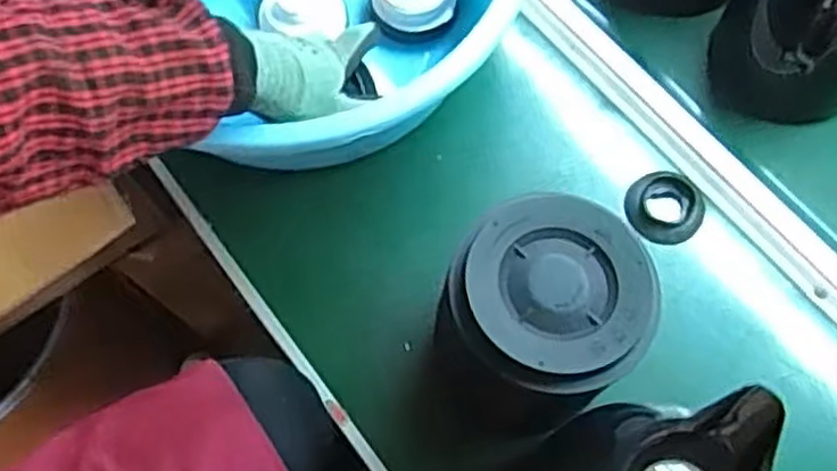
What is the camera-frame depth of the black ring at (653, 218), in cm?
64.1
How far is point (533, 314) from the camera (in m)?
0.478
